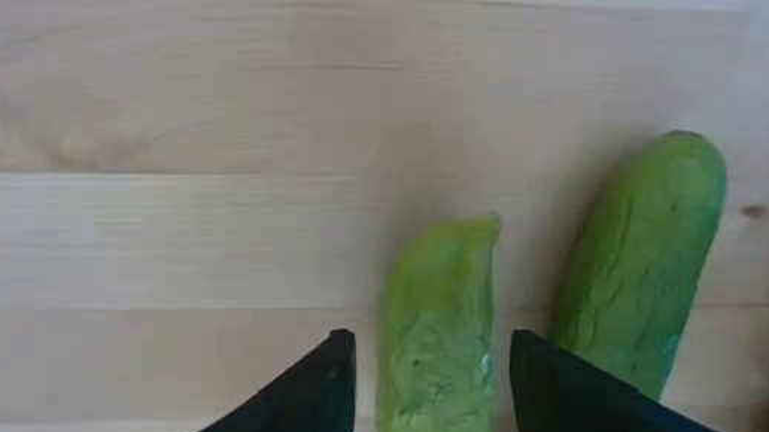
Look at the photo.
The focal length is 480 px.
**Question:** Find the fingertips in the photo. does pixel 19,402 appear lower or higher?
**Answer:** lower

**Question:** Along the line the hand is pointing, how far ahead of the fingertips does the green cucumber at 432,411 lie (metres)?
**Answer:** roughly 0.018 metres

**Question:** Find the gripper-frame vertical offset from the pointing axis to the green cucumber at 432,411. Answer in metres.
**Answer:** down by 0.031 metres

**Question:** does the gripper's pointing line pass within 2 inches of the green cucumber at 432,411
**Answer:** yes

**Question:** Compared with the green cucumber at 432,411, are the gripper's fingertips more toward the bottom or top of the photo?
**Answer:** top

